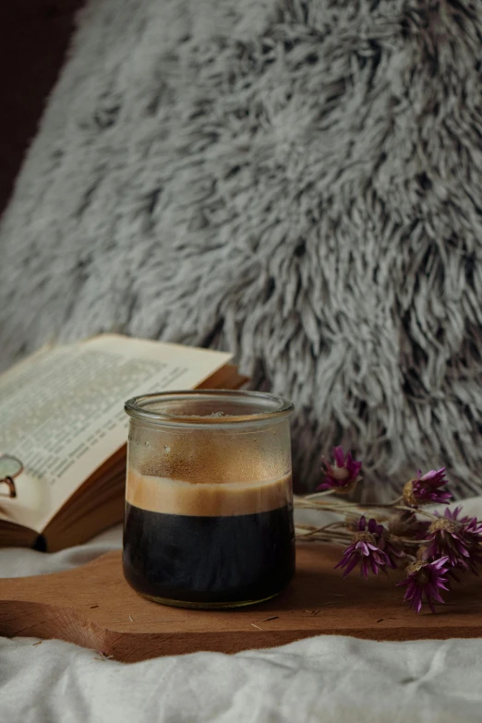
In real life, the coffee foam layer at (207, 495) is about 0.067 metres long.
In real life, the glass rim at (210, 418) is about 0.071 metres long.
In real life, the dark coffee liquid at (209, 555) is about 0.070 metres long.
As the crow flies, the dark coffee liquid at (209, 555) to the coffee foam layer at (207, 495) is 0.024 metres.
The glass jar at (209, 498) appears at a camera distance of 0.483 metres.
